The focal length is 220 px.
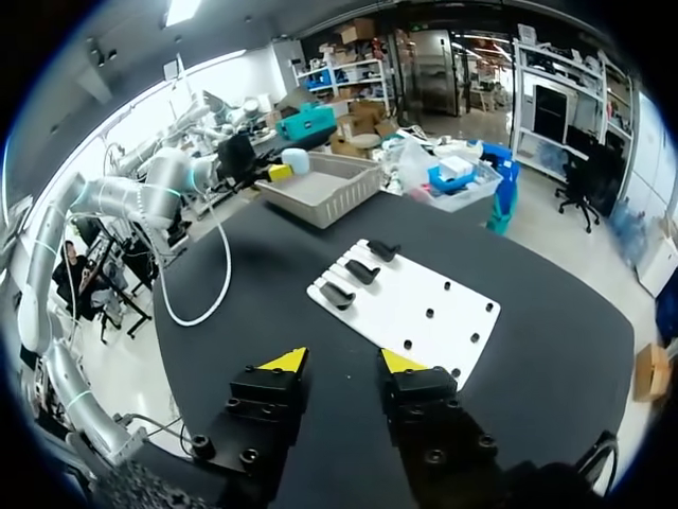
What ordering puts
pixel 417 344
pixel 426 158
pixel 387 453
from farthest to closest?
1. pixel 426 158
2. pixel 417 344
3. pixel 387 453

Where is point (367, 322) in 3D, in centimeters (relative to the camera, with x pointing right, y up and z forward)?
(3.5, -8.6, 33.0)

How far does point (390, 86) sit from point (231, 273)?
11.735 ft

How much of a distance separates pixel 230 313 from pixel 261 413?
38.7 cm

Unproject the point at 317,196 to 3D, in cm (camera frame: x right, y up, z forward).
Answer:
(-7.9, 20.7, 64.0)

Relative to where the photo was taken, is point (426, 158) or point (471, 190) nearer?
point (471, 190)

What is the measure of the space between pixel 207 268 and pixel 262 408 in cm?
55.7

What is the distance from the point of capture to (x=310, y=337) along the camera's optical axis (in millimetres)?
340

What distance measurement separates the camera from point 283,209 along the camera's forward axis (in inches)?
24.84

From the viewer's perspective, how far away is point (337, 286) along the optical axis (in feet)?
1.17

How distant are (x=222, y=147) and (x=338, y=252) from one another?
1.034 feet

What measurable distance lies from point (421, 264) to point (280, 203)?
42.9 centimetres

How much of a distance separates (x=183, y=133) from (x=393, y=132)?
2.56 meters

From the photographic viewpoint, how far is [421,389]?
0.08m

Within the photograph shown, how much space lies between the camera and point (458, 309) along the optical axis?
30.9cm

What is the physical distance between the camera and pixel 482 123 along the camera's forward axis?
334.2cm

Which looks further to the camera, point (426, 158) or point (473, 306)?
point (426, 158)

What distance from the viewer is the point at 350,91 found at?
2998 millimetres

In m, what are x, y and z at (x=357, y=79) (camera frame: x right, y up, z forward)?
(0.227, 3.086, 2.724)

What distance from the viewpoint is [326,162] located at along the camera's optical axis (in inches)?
27.58

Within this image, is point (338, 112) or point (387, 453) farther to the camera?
point (338, 112)

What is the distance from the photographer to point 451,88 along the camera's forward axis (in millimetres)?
3442

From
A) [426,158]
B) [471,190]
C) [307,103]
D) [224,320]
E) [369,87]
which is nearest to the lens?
[224,320]
